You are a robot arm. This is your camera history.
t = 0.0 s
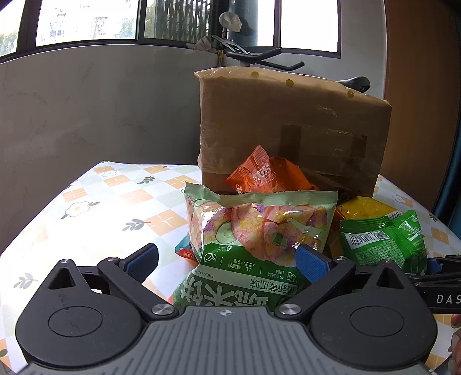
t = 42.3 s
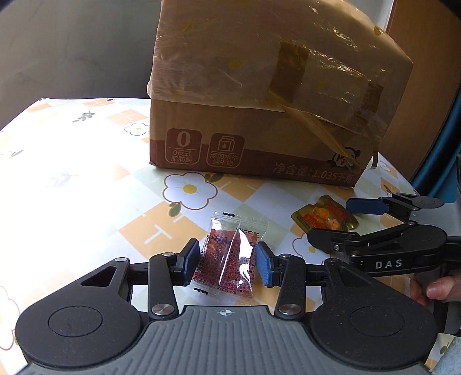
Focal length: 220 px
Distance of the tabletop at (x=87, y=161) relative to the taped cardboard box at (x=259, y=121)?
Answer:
204 millimeters
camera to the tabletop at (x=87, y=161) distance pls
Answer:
220 millimeters
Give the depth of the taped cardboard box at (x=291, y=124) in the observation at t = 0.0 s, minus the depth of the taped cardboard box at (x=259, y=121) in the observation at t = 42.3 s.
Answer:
77 millimeters
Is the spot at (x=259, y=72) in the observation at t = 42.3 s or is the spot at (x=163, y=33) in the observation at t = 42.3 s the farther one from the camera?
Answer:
The spot at (x=259, y=72) in the observation at t = 42.3 s
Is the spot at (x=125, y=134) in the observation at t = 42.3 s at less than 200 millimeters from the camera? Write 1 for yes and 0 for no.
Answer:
0
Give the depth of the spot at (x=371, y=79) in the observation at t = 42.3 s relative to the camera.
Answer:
172 millimeters
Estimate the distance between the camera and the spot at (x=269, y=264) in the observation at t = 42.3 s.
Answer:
106 millimeters
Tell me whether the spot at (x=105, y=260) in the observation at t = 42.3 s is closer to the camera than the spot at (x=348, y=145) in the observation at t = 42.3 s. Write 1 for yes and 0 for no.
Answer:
1
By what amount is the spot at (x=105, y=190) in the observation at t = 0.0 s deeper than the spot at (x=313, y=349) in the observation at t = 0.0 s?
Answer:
396 millimeters
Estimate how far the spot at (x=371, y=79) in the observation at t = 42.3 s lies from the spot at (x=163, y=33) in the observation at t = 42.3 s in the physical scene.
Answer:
209 millimeters
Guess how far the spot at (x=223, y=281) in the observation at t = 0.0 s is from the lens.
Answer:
141 millimeters
